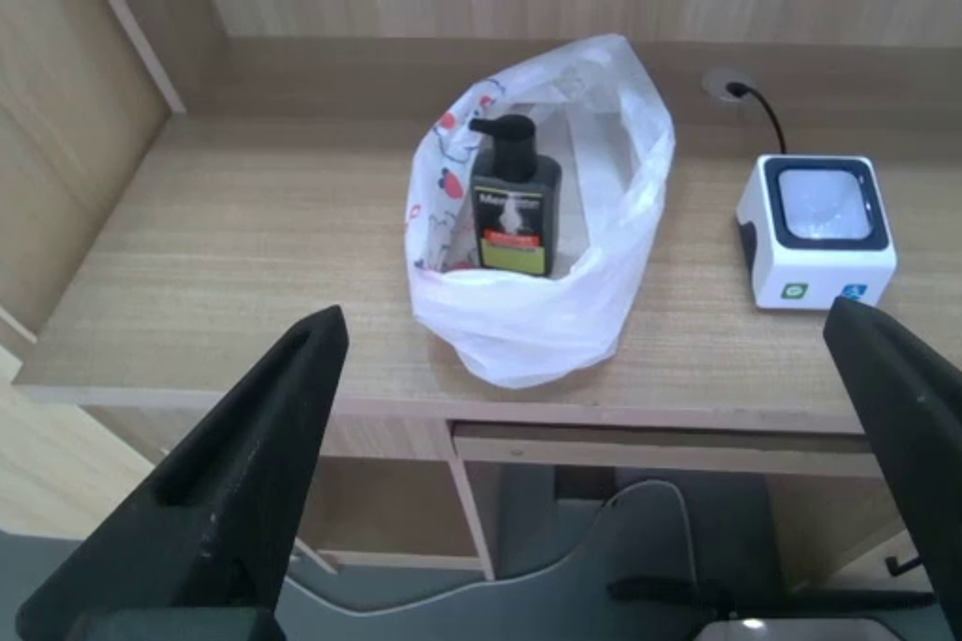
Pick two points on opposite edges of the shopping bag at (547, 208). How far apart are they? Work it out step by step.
Actual size: about 18.8 cm
Endpoints: (410, 186), (658, 227)
Apparent size = sqrt((658 - 410)^2 + (227 - 186)^2) = 251 px
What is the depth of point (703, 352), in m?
0.471
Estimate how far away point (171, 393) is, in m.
0.462
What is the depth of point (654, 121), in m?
0.535
